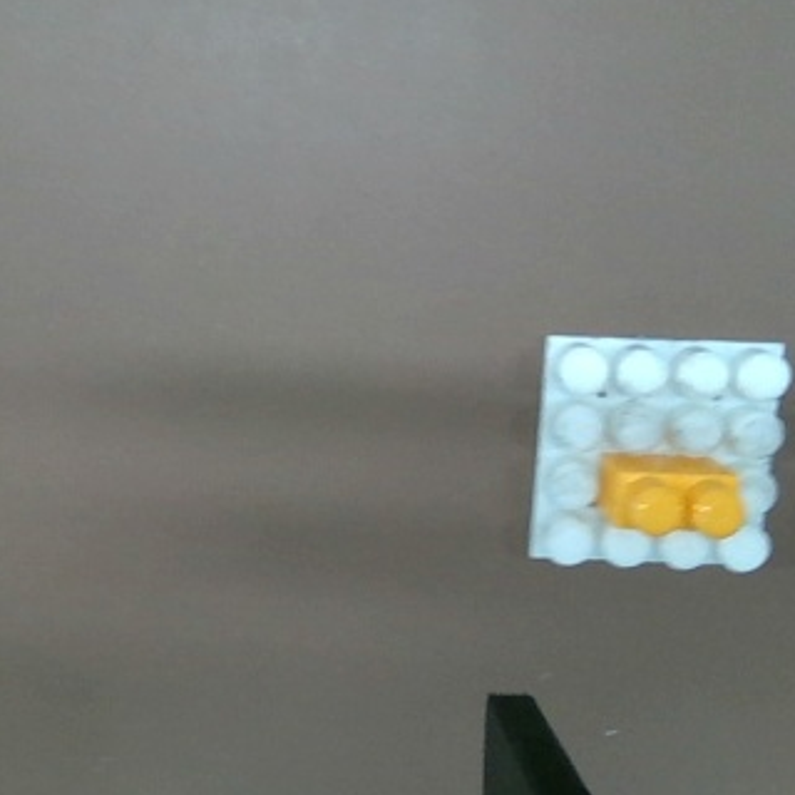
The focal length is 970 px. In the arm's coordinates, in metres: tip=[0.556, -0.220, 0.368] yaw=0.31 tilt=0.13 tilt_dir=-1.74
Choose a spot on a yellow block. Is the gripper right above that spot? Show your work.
Yellow block: pixel (652, 493)
Going straight down, the gripper lands at: (286, 326)
Offset right in the picture ~ 0.185 m
Offset up in the picture ~ -0.076 m
Picture right, in the arm's axes = (cos(yaw), sin(yaw)) = (cos(0.31), sin(0.31)) = (0.952, 0.305)
Picture up, in the arm's axes = (-sin(yaw), cos(yaw)) = (-0.305, 0.952)
Move = offset right * picture right + offset up * picture up = 0.185 * (0.952, 0.305) + (-0.076) * (-0.305, 0.952) = (0.199, -0.016) m
Target = tip + move = (0.556, -0.220) + (0.199, -0.016) = (0.755, -0.236) m
Length of the move = sqrt(0.199**2 + (-0.016)**2) = 0.200 m
Lined up (within 0.02 m)? 0.200 >= 0.02, so no
